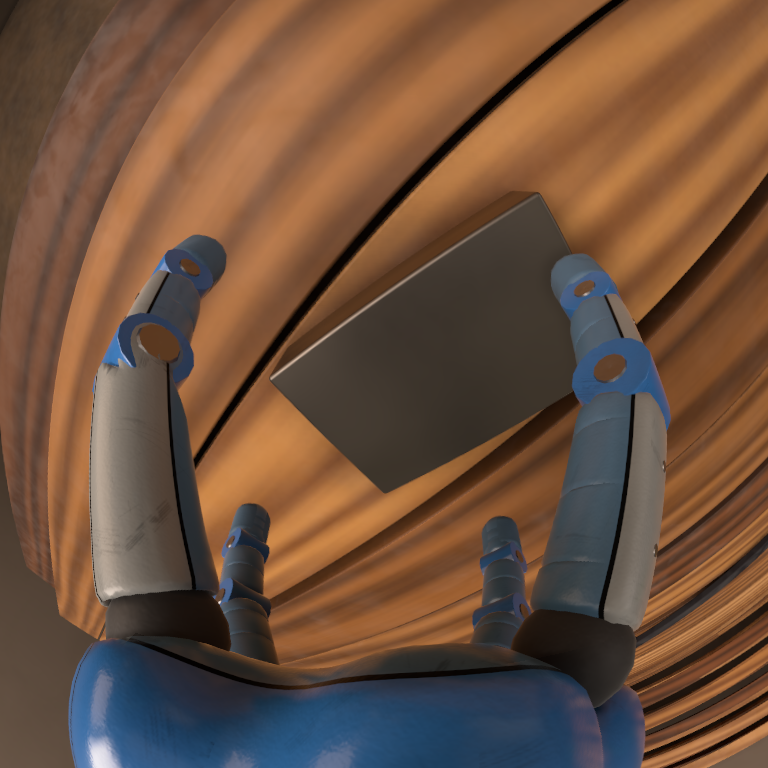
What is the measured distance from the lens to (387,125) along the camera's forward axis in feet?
0.432

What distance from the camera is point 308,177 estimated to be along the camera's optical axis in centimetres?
14.4

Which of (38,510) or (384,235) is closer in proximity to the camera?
(384,235)

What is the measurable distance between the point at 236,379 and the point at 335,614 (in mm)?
286

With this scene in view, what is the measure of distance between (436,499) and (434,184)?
0.205 metres

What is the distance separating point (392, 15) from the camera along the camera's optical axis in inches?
4.06

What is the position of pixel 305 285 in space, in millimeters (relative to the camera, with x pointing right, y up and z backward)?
(-38, 47, -169)

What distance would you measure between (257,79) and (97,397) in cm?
15.5

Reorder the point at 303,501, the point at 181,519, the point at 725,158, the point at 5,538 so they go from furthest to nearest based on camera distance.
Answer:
the point at 5,538, the point at 303,501, the point at 725,158, the point at 181,519

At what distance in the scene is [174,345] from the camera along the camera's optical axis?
0.209 feet

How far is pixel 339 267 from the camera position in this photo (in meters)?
0.234

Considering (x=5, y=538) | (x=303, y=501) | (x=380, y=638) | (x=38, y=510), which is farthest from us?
(x=5, y=538)

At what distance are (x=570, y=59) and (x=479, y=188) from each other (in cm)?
8.8

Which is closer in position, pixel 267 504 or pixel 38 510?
pixel 267 504

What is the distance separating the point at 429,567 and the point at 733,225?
1.135 ft

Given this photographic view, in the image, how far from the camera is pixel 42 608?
3.351ft

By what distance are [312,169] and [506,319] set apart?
0.107m

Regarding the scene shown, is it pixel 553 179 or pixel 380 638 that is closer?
pixel 553 179

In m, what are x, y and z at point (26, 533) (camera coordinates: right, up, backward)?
(-0.793, -0.332, -0.491)

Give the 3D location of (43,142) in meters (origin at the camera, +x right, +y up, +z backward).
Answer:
(-0.293, 0.207, -0.168)

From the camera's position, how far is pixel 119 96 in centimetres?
16.2

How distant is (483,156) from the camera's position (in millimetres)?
141

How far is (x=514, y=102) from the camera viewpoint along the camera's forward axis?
126 mm
